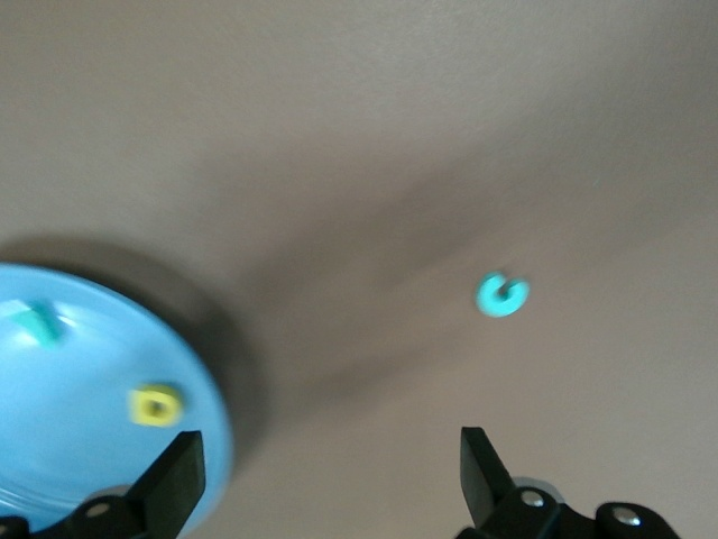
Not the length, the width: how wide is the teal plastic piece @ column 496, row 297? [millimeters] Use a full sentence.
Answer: The physical width of the teal plastic piece @ column 496, row 297 comes out to 27 mm.
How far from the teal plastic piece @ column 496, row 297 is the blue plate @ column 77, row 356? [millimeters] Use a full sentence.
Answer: The distance separating the blue plate @ column 77, row 356 and the teal plastic piece @ column 496, row 297 is roughly 238 mm.
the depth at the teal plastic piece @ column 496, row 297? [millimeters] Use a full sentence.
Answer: From the lens, the teal plastic piece @ column 496, row 297 is about 242 mm away.
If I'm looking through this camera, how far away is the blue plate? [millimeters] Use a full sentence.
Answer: The z-distance from the camera to the blue plate is 244 mm.
